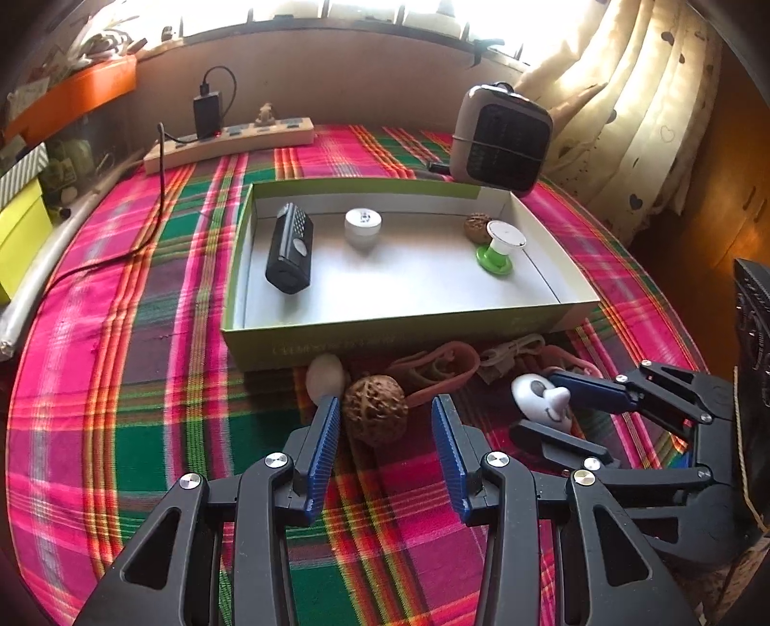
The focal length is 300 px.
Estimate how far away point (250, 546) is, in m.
0.04
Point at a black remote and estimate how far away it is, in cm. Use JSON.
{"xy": [287, 270], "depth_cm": 16.1}
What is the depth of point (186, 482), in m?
0.06
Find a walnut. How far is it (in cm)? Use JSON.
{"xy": [375, 409], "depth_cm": 11.6}
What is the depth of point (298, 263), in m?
0.17
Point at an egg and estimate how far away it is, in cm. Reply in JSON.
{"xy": [325, 379], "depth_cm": 12.8}
